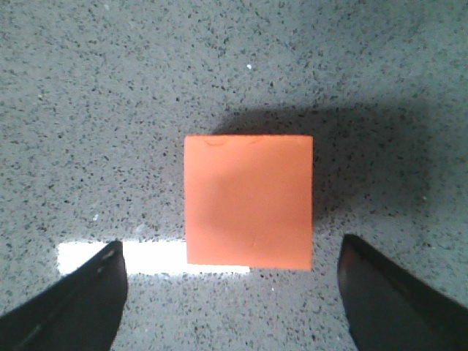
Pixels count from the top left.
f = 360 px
the orange cube along-axis offset from the fingertips: 55 mm.
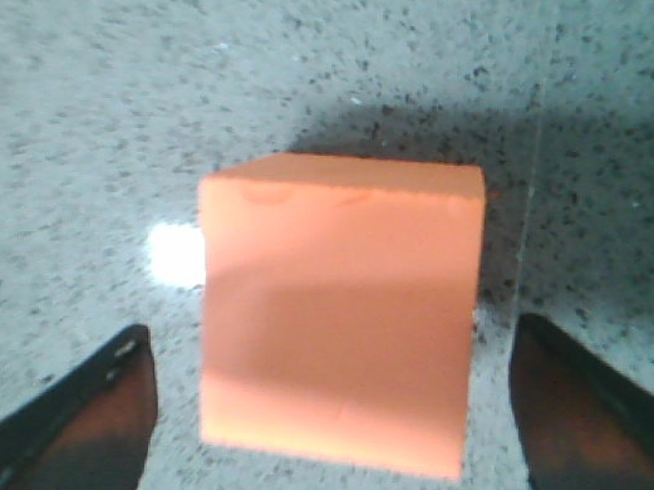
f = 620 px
the orange cube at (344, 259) along-axis offset from the fingertips: 16 mm.
